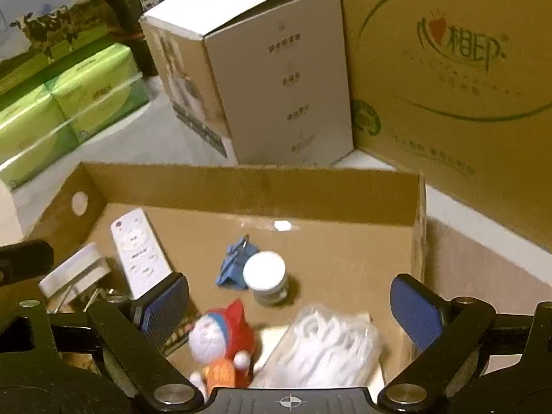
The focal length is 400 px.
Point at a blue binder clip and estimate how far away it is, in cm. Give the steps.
Pixel: (233, 264)
Opposite edges: (230, 287), (247, 235)
Apparent span = √((247 − 230)² + (287 − 235)²) = 55 px
Physical span ≈ 4.6 cm
Depth = focal length × physical span / apparent span = 400 × 4.6 / 55 = 33.5 cm
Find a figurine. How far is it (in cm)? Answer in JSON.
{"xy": [220, 348], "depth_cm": 23.8}
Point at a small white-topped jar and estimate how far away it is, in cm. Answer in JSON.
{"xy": [266, 278], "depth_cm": 28.2}
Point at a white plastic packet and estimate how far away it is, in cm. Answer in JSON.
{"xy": [325, 346], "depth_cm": 23.2}
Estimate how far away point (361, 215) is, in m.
0.335
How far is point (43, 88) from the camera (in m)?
0.486
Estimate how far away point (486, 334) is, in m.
0.079
